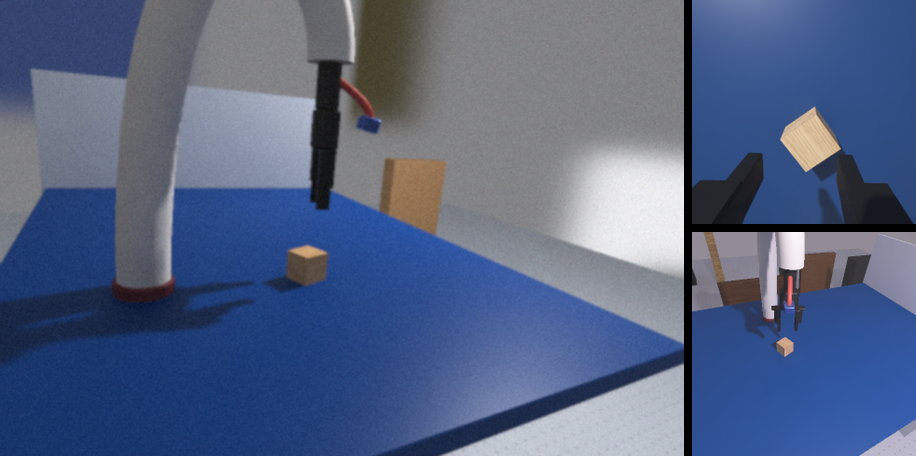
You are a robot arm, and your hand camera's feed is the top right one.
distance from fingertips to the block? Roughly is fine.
8 cm.

